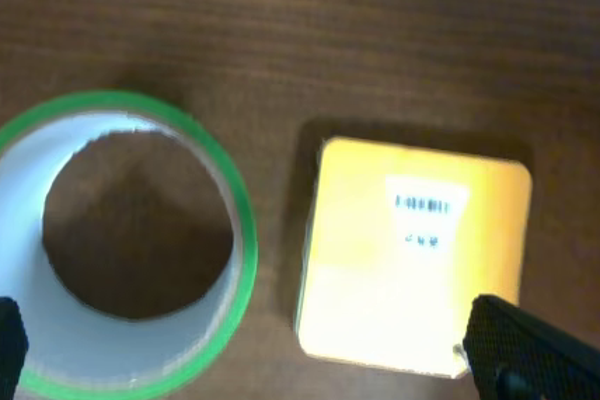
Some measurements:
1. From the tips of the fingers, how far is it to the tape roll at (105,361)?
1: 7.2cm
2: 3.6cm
1: 7.2cm
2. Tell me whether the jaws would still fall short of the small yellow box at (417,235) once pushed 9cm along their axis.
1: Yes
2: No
2: No
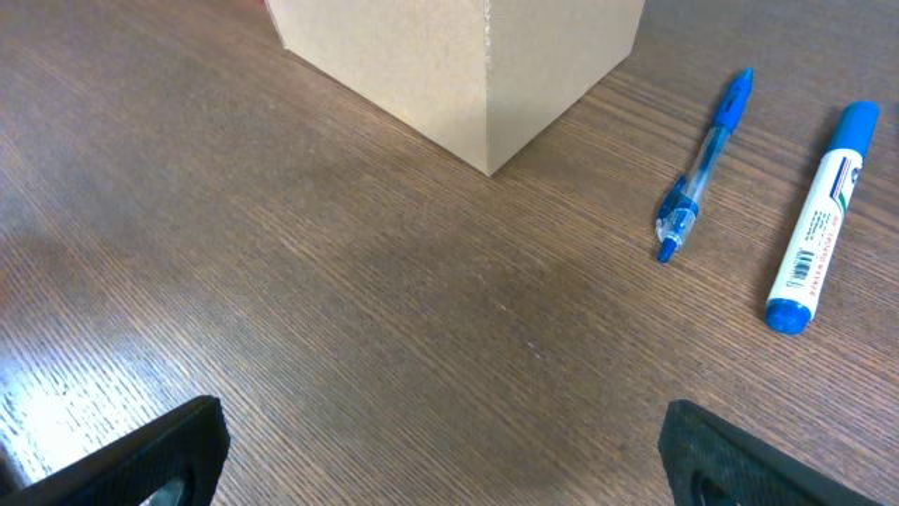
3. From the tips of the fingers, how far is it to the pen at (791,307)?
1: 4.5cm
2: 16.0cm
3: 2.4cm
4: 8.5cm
2: 16.0cm
